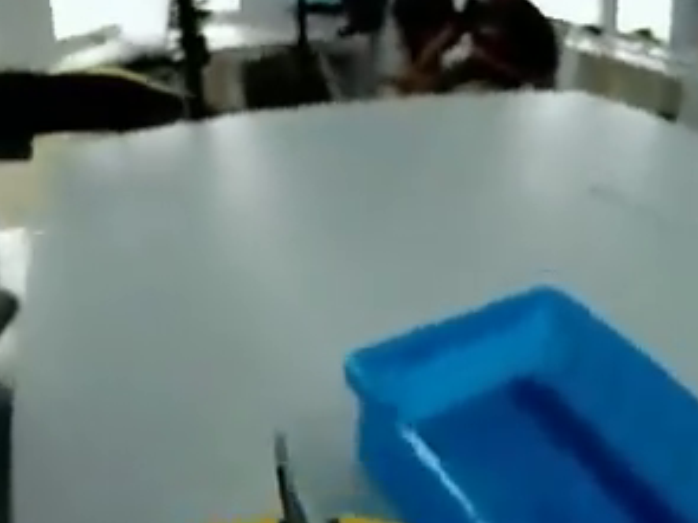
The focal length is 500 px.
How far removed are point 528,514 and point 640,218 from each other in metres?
0.383

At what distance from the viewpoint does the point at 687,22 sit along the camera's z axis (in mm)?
4501

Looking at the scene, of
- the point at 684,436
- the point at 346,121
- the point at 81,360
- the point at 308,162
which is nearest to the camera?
the point at 684,436

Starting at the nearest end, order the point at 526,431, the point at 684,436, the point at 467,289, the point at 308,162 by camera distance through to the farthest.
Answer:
the point at 684,436
the point at 526,431
the point at 467,289
the point at 308,162

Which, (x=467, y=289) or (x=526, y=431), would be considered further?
(x=467, y=289)

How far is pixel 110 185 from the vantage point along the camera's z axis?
509mm

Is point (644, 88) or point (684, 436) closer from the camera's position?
point (684, 436)

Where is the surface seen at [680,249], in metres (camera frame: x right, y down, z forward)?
(0.314, -0.013, 0.399)

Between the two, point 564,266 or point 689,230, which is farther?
point 689,230

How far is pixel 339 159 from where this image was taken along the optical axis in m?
0.566

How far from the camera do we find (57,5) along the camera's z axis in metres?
3.129

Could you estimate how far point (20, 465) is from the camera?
7.49 inches

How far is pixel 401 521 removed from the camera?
0.607ft

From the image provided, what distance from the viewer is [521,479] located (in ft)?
0.655

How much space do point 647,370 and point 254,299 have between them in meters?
0.236

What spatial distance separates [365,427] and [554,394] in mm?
106

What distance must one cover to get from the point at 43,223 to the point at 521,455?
1.493 feet

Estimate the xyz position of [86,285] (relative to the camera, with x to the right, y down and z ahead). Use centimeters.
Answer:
(-19.2, 1.7, 33.2)

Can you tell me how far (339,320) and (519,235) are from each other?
0.633 ft

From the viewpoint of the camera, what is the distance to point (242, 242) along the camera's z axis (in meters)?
0.392

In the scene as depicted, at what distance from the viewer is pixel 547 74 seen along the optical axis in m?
1.982

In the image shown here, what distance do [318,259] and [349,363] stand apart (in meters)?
0.185

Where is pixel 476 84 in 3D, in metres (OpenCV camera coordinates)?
(0.570, -0.775, 2.058)
